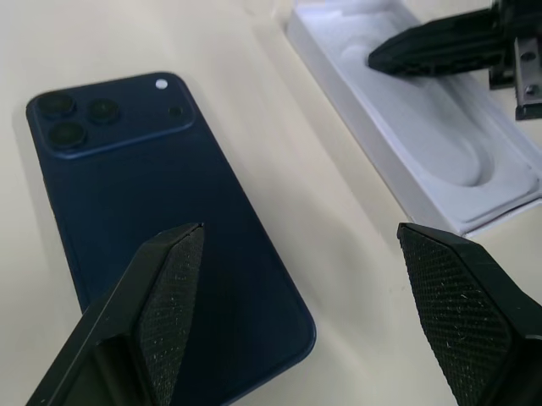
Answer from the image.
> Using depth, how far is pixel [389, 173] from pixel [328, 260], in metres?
0.065 metres.
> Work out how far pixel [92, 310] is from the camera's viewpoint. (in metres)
0.061 metres.
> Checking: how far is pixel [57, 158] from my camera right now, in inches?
5.6 inches.
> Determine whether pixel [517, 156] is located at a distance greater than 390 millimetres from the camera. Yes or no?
No.
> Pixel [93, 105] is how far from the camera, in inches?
6.2 inches.
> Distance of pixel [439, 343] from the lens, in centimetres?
8.0 centimetres.
